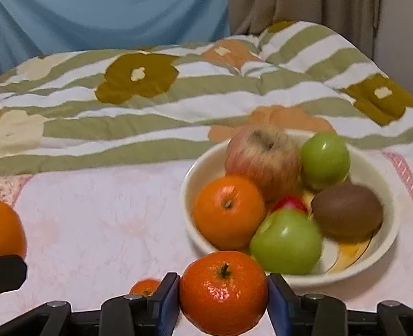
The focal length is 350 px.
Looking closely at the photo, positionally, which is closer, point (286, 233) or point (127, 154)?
point (286, 233)

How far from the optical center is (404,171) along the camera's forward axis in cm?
35.8

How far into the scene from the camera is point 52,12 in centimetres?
135.2

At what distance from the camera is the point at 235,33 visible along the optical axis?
52.41 inches

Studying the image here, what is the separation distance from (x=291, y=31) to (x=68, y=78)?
76.4 centimetres

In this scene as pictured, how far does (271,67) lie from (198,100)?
9.65 inches

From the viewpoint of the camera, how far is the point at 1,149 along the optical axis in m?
0.817

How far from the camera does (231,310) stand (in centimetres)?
11.4

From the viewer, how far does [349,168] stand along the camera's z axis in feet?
1.052

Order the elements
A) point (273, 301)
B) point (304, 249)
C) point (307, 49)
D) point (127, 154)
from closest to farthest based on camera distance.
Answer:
1. point (273, 301)
2. point (304, 249)
3. point (127, 154)
4. point (307, 49)

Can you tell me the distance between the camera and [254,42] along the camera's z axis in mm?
1262

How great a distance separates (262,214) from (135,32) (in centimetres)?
138.8

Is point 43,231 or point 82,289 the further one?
point 43,231

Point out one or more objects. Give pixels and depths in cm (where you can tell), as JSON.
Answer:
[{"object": "small mandarin", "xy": [145, 286]}, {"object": "table", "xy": [103, 210], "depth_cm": 35.0}, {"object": "bowl", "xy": [385, 248], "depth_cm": 24.1}, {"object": "smaller mandarin", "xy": [222, 291], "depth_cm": 11.7}]

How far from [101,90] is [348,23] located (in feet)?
3.458

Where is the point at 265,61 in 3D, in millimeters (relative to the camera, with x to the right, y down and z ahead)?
(198, -370, 1160)

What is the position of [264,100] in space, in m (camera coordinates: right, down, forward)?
(0.143, -0.169, 0.852)

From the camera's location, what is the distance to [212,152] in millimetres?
356
